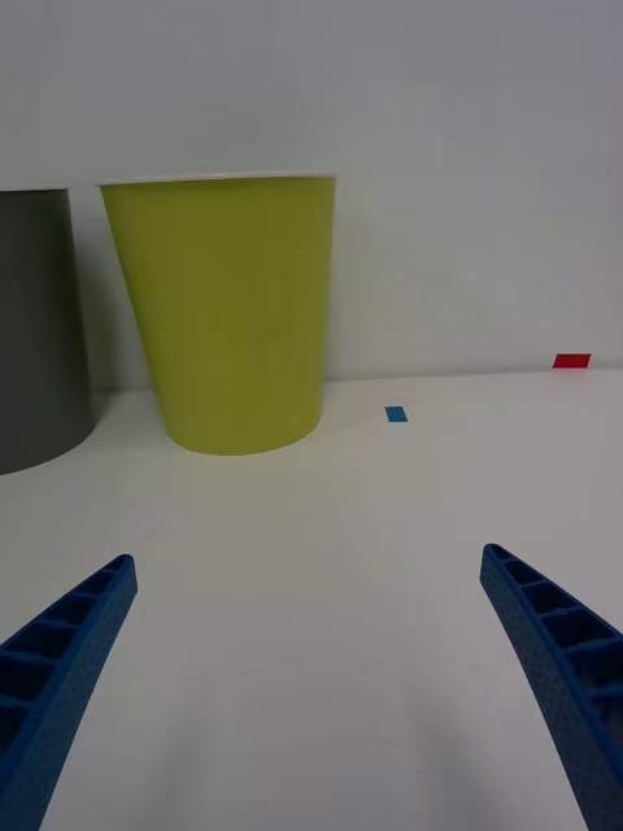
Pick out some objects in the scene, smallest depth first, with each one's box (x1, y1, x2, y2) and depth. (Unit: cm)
yellow-green cup: [101, 177, 335, 454], 38.7 cm
dark gray cup: [0, 190, 95, 474], 44.7 cm

